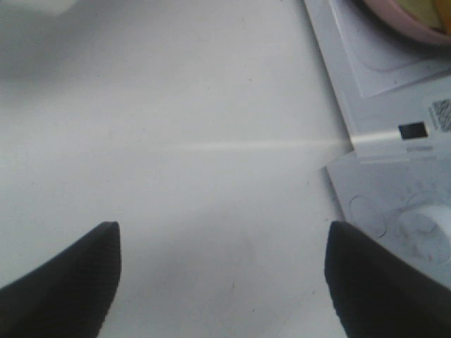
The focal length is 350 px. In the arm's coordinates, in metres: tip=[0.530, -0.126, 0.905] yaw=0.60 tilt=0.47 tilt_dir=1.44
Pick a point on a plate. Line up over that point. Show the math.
Plate: at (405, 20)
Going straight down, the gripper lands at: (153, 192)
Error right in the picture: about 0.168 m
Error up in the picture: about 0.126 m
Picture right, in the arm's axes = (cos(yaw), sin(yaw)) = (cos(0.60), sin(0.60)) = (0.825, 0.565)
Picture up, in the arm's axes = (-sin(yaw), cos(yaw)) = (-0.565, 0.825)
Move = error right * picture right + error up * picture up = 0.168 * (0.825, 0.565) + 0.126 * (-0.565, 0.825) = (0.067, 0.199) m
Target = tip + move = (0.530, -0.126) + (0.067, 0.199) = (0.597, 0.073) m
Length of the move = sqrt(0.067^2 + 0.199^2) = 0.210 m
Already lined up (within 0.02 m)? 0.210 >= 0.02, so no
